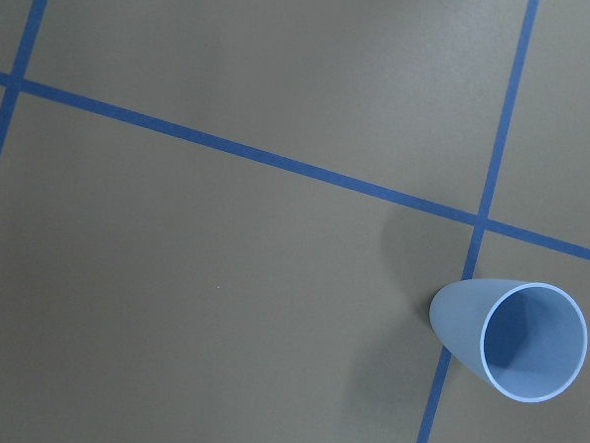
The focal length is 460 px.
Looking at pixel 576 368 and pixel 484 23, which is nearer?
pixel 576 368

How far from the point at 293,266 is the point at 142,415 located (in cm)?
17.0

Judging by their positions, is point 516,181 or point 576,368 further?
point 516,181

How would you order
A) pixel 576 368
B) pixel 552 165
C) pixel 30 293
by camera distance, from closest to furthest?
pixel 576 368 → pixel 30 293 → pixel 552 165

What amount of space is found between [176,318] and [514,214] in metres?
0.31

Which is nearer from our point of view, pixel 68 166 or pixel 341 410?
pixel 68 166

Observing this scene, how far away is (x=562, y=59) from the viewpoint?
42.1 centimetres

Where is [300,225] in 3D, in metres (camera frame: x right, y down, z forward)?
(0.005, 0.004, 0.388)

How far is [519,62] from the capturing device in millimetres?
416

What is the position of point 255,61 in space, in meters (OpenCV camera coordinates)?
(-0.032, -0.133, 0.384)

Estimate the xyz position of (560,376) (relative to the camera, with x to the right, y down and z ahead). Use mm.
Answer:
(182, 107, 313)

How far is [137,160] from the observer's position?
371mm

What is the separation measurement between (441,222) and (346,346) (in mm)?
136

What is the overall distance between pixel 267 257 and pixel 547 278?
257 millimetres

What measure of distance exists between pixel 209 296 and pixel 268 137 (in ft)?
0.46

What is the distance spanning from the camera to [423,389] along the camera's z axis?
401 mm

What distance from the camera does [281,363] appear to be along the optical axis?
384 millimetres

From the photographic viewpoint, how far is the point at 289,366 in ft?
1.26

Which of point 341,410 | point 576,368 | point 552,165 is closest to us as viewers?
point 576,368

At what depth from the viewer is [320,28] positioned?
0.39 metres

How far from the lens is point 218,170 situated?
0.38 m

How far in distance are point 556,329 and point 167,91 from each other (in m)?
0.35

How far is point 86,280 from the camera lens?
14.36 inches
